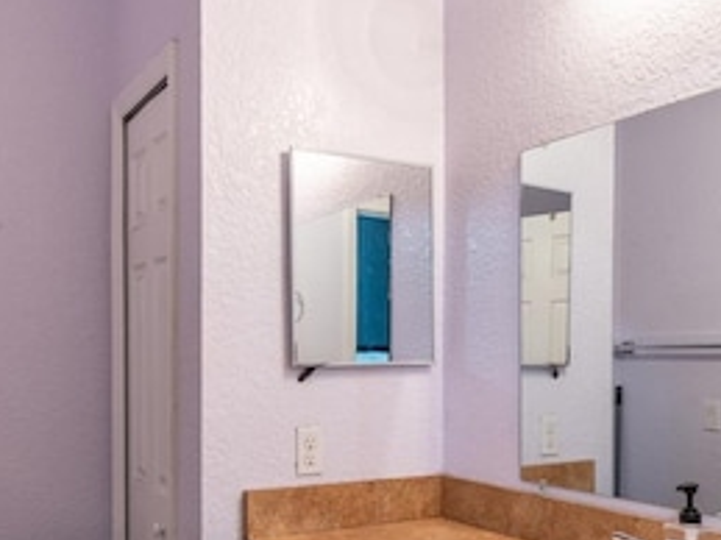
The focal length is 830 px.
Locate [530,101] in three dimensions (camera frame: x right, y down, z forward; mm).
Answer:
(387, -372, 1876)

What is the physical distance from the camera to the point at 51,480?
96.7 inches

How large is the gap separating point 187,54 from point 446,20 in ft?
2.18

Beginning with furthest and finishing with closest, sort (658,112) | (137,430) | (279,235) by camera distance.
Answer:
(137,430)
(279,235)
(658,112)

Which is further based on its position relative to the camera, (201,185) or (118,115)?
(118,115)

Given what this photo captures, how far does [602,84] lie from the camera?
1698 millimetres

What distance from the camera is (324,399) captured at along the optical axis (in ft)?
6.25

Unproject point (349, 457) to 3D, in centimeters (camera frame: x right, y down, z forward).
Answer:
(-2, 45, 192)

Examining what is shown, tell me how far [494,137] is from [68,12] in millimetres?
1419

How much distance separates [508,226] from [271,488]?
0.80 meters

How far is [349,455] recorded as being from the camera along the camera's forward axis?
1.92 meters

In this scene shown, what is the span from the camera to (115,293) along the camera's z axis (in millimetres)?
2511

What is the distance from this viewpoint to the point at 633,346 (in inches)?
62.3

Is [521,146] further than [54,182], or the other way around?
[54,182]

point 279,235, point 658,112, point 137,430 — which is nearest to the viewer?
point 658,112

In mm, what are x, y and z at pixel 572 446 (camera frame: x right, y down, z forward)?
(451, 376, 1693)

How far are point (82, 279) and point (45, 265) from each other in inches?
4.1

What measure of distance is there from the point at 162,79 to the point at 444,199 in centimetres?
73

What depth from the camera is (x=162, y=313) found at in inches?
81.8

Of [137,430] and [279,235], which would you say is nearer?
[279,235]

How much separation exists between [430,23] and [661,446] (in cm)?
122

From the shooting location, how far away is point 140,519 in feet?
7.31

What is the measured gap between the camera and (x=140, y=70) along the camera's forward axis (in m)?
2.28
